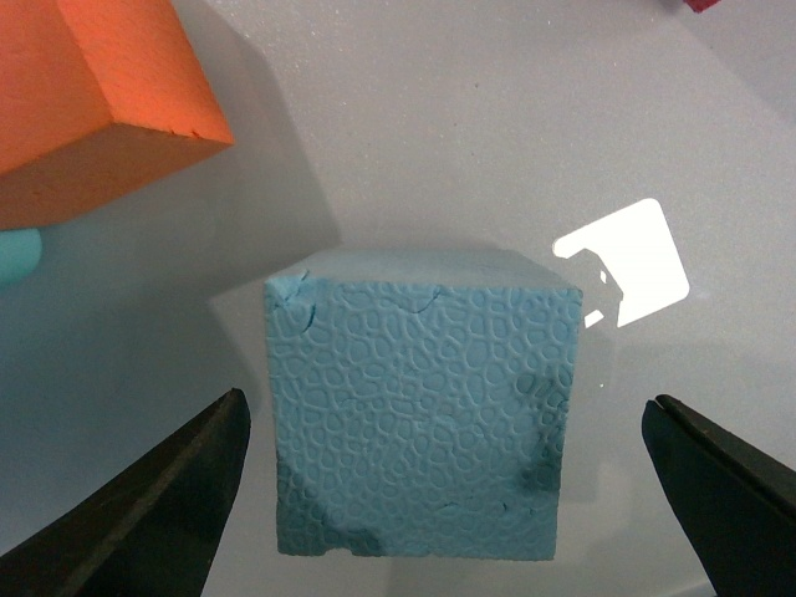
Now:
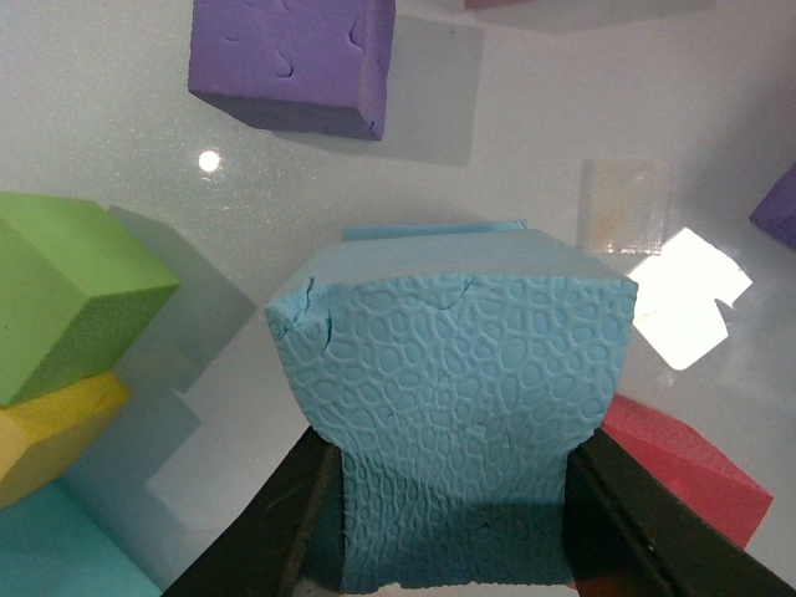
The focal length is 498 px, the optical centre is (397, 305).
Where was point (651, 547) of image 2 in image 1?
on the gripper
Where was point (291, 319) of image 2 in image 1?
moved
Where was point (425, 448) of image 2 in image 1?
moved
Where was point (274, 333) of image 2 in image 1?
moved
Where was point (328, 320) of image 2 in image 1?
moved
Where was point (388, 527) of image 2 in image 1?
moved
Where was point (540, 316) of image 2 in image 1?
moved
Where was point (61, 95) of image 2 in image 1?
out of view
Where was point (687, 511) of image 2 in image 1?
on the gripper
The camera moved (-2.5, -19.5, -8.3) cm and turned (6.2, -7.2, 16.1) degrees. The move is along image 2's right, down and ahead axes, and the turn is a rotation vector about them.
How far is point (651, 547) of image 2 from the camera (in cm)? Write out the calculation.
Same point in image 1: it moves with the camera, so can't triangulate
Depth by eye ≈ 6.2 cm
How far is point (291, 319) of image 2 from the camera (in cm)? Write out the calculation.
Same point in image 1: it moved, so can't triangulate
Depth by eye ≈ 7.6 cm
